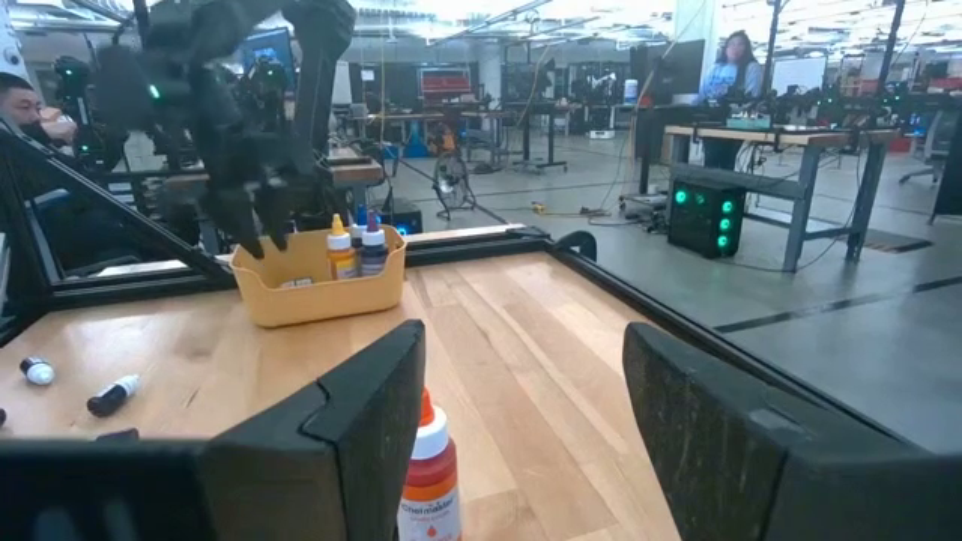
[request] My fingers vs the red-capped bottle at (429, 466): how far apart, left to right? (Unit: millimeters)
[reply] 36 mm left
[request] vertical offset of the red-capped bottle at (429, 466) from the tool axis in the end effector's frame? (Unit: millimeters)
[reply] 121 mm down
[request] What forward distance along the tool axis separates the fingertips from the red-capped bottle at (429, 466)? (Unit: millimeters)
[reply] 94 mm
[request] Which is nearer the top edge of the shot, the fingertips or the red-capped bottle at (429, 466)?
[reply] the fingertips
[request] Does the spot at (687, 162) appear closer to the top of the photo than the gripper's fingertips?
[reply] yes
